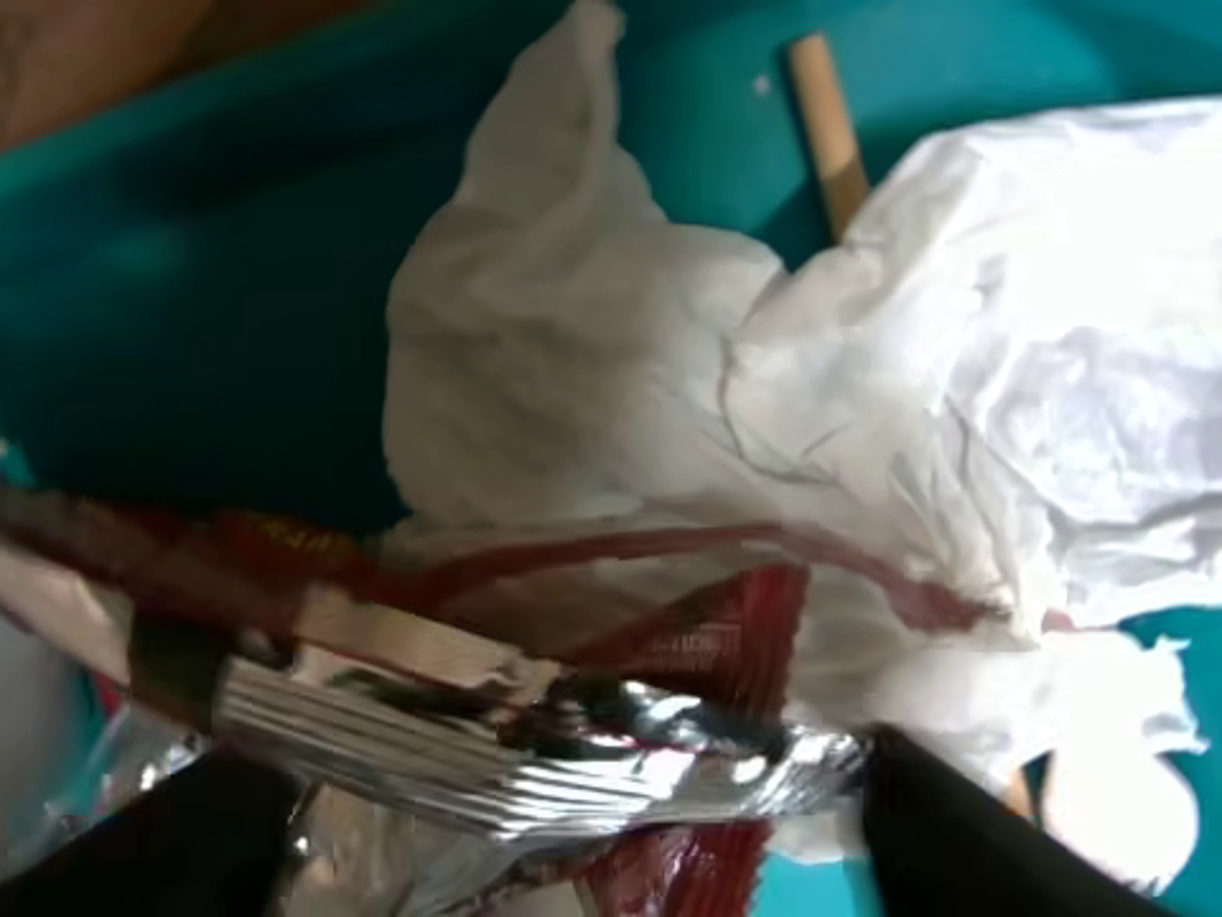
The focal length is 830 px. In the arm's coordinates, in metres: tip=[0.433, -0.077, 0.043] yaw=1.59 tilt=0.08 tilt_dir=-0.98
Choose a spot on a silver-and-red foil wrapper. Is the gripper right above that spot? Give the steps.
Silver-and-red foil wrapper: pixel (477, 739)
Spot straight below the gripper: (573, 752)
Offset right in the image ≈ -0.009 m
Offset up in the image ≈ 0.013 m
Image right, in the arm's axes = (cos(yaw), sin(yaw)) = (cos(1.59), sin(1.59)) = (-0.019, 1.000)
Image up, in the arm's axes = (-sin(yaw), cos(yaw)) = (-1.000, -0.019)
Move = offset right × image right + offset up × image up = -0.009 × (-0.019, 1.000) + 0.013 × (-1.000, -0.019) = (-0.013, -0.009) m
Goal = tip + move = (0.433, -0.077) + (-0.013, -0.009) = (0.420, -0.086) m
Distance to move = √((-0.013)² + (-0.009)²) = 0.016 m
Lined up (within 0.02 m)? 0.016 < 0.02, so yes
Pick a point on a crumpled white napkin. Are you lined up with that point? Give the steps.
Crumpled white napkin: pixel (986, 383)
Spot straight below the gripper: (573, 752)
Offset right in the image ≈ 0.043 m
Offset up in the image ≈ 0.040 m
Image right, in the arm's axes = (cos(yaw), sin(yaw)) = (cos(1.59), sin(1.59)) = (-0.019, 1.000)
Image up, in the arm's axes = (-sin(yaw), cos(yaw)) = (-1.000, -0.019)
Move = offset right × image right + offset up × image up = 0.043 × (-0.019, 1.000) + 0.040 × (-1.000, -0.019) = (-0.041, 0.042) m
Goal = tip + move = (0.433, -0.077) + (-0.041, 0.042) = (0.392, -0.035) m
Distance to move = √((-0.041)² + 0.042²) = 0.059 m
Lined up (within 0.02 m)? 0.059 ≥ 0.02, so no
